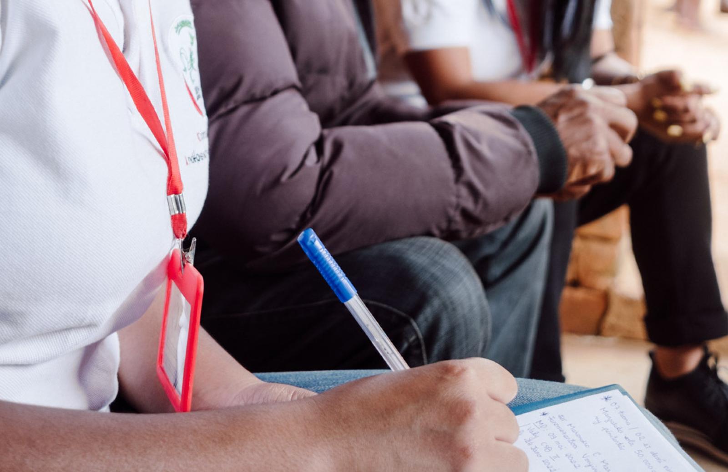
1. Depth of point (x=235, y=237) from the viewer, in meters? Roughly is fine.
Its depth is about 0.78 m.
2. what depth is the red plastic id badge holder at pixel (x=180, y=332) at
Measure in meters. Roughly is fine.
Estimated at 0.60 m.
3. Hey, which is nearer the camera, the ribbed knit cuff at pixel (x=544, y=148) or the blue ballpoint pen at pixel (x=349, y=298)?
Closer: the blue ballpoint pen
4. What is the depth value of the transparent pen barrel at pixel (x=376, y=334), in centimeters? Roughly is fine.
60 cm.
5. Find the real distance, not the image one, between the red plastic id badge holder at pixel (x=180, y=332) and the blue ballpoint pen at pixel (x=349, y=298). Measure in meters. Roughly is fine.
Looks like 0.10 m.
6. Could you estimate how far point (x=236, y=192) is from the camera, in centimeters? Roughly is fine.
About 77 cm.
